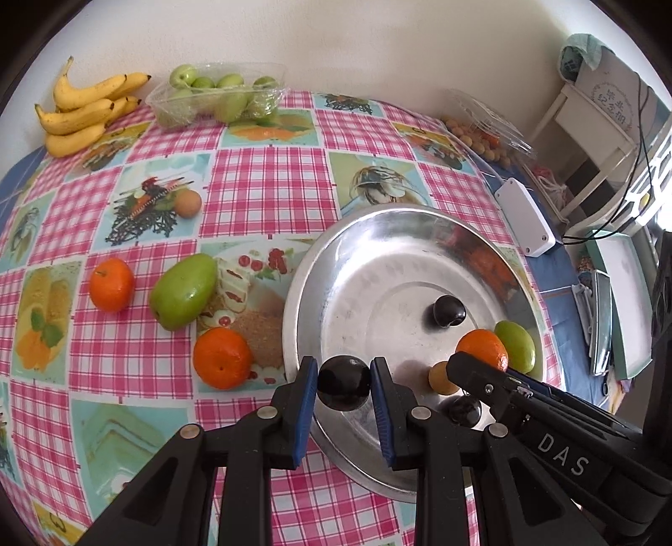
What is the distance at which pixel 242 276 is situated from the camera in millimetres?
183

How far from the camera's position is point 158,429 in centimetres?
12.3

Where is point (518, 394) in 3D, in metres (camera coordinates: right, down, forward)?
(0.063, 0.035, 0.070)

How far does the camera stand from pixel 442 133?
38.0 centimetres

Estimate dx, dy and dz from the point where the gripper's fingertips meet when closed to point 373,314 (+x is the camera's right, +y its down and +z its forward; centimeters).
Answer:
(2.5, -2.0, 6.6)

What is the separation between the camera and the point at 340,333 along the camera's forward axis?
18.3 centimetres

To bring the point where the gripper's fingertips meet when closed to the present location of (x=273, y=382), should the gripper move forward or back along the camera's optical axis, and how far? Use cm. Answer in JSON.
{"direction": "forward", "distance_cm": 2.9}

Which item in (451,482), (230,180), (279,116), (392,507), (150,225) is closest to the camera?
(451,482)

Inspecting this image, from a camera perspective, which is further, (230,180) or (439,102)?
(439,102)

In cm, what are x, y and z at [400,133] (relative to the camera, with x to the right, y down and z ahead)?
(9.3, -25.1, 33.3)

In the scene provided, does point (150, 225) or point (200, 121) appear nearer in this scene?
point (150, 225)

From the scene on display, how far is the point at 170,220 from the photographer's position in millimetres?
187

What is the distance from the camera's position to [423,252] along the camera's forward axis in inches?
9.04

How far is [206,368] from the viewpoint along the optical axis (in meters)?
0.127

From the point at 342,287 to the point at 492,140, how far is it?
1.589 feet

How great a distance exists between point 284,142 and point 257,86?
0.088 metres

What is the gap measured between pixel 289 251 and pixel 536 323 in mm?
240

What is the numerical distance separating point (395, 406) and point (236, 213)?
0.199 meters

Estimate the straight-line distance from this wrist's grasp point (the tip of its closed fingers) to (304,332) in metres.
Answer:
0.034

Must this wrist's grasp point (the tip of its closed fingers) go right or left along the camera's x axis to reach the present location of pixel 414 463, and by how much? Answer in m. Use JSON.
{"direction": "right", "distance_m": 0.022}

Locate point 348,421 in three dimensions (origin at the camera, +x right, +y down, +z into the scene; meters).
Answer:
(0.005, 0.082, 0.155)

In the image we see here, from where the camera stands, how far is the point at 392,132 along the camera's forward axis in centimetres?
32.9

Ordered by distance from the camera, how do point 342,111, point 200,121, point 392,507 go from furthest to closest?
point 342,111, point 200,121, point 392,507

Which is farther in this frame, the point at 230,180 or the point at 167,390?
the point at 230,180

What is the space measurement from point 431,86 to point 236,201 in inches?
17.04

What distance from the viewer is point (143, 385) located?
13.2 cm

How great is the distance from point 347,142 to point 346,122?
0.069 meters
